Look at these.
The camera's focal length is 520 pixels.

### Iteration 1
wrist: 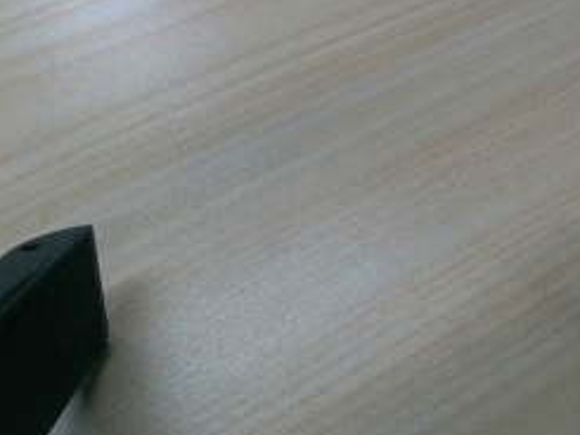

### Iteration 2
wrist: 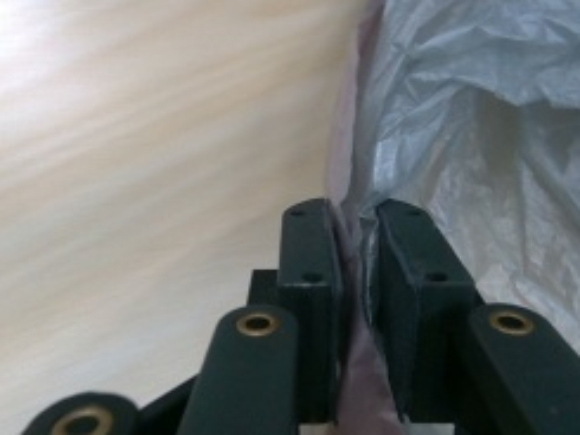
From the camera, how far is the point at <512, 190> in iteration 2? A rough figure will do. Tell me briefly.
Looks like 160 mm.
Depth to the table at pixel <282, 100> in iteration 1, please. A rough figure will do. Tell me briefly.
Estimated at 124 mm.

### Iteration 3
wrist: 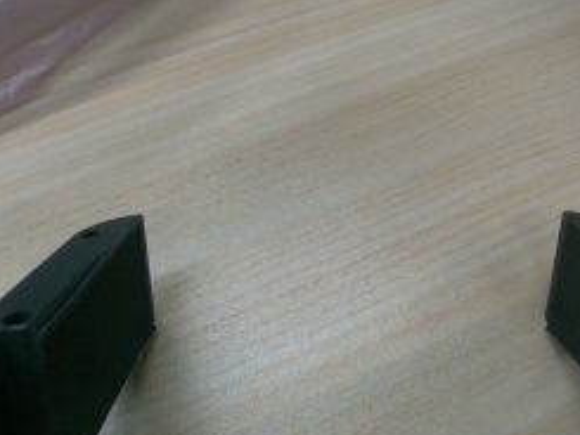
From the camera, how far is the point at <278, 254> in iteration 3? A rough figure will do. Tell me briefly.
Somewhere near 113 mm.

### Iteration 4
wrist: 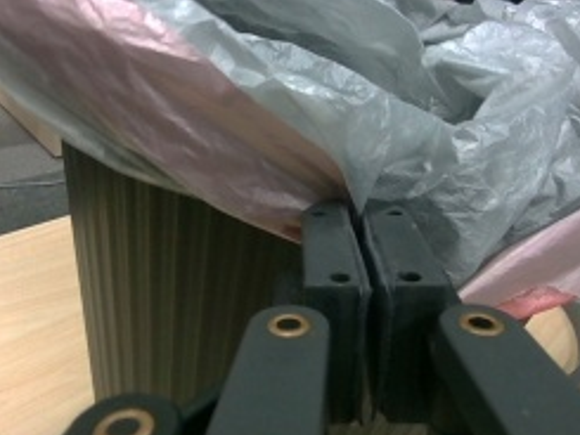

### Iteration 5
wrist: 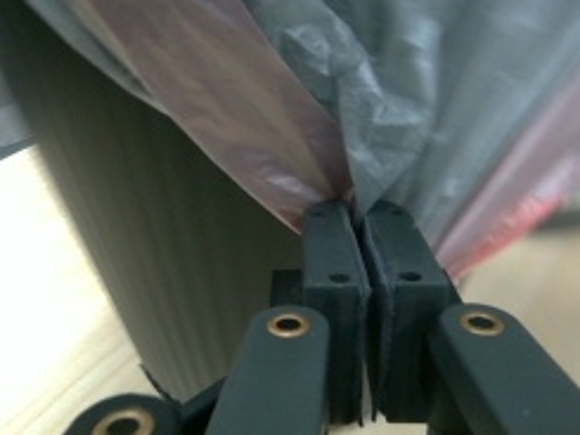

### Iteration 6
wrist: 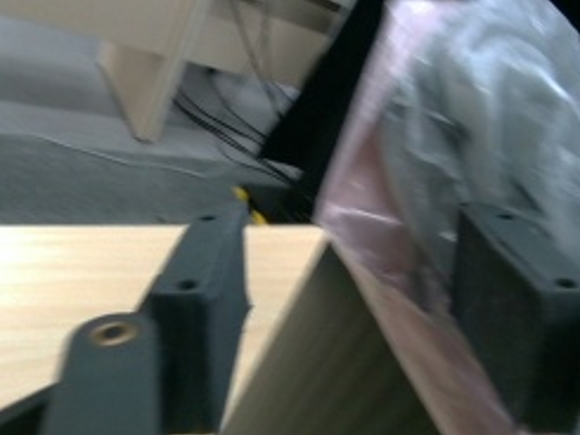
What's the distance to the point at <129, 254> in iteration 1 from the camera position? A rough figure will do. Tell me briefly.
Close to 108 mm.
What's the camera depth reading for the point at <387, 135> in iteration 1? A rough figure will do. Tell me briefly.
The camera is 119 mm from the point at <387, 135> in iteration 1.
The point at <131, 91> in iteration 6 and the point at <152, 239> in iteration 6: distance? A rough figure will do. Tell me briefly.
Roughly 1535 mm in a straight line.
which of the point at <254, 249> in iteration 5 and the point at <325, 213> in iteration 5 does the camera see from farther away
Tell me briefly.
Farther: the point at <254, 249> in iteration 5
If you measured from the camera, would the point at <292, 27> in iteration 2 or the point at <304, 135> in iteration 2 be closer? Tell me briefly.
It's the point at <304, 135> in iteration 2.
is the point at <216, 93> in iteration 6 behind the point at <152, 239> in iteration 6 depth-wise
Yes
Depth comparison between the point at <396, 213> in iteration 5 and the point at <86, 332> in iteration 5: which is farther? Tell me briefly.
The point at <86, 332> in iteration 5, I'd say.
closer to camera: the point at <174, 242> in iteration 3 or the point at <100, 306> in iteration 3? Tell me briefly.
The point at <100, 306> in iteration 3, I think.
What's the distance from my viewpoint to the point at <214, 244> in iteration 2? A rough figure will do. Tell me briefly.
Depth: 129 mm.
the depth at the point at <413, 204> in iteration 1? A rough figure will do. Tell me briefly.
It's 111 mm away.
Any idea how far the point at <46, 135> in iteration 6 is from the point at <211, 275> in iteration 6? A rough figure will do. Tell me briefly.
~1676 mm
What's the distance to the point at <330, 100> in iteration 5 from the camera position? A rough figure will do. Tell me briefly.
101 mm or so.
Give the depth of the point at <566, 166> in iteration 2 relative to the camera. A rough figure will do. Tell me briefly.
Looks like 166 mm.
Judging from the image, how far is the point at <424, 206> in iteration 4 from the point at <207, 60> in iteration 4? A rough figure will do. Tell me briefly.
That's roughly 62 mm.
